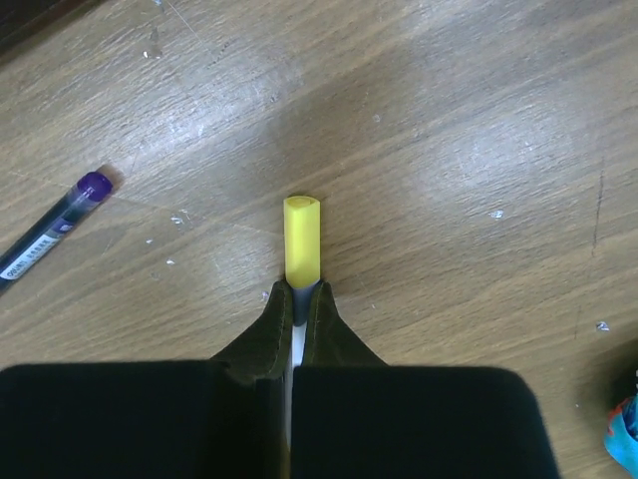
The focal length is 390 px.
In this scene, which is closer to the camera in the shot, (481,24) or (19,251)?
(481,24)

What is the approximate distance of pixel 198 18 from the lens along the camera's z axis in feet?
0.37

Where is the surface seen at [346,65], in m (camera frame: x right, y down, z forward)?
(0.007, -0.052, 0.116)

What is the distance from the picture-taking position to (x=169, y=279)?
15.4 centimetres

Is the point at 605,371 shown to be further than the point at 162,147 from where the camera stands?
Yes

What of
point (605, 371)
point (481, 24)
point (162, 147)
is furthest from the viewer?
point (605, 371)

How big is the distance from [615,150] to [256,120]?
114 millimetres

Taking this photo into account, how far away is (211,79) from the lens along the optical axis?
120mm

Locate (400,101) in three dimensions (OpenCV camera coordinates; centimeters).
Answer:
(2.4, -4.3, 12.0)

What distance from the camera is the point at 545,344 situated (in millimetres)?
158

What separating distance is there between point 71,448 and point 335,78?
112 mm

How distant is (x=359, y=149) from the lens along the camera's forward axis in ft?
0.42

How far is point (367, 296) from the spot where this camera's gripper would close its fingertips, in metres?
0.02

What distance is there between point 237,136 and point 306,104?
0.081 ft

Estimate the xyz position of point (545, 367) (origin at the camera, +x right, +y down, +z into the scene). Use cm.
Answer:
(9.4, 5.3, 16.3)

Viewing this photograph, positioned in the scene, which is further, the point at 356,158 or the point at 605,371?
the point at 605,371

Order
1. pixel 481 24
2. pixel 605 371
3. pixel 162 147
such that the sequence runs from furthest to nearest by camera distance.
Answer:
pixel 605 371
pixel 162 147
pixel 481 24

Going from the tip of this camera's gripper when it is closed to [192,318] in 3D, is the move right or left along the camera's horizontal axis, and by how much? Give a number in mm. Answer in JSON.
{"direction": "left", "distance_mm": 47}

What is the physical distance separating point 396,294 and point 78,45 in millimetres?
135

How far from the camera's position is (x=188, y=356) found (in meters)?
0.17

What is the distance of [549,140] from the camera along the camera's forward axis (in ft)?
0.40

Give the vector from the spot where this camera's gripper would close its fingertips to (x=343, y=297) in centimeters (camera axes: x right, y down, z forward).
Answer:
(1.5, 0.2, 0.4)

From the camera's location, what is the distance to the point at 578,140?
0.12 meters

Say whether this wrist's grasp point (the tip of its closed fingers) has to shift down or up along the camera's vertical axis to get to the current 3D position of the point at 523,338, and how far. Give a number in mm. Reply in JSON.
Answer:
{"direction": "down", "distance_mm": 20}

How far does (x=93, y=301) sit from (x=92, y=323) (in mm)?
12

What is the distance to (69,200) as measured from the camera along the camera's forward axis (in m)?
0.13

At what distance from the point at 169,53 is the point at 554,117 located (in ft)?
0.39
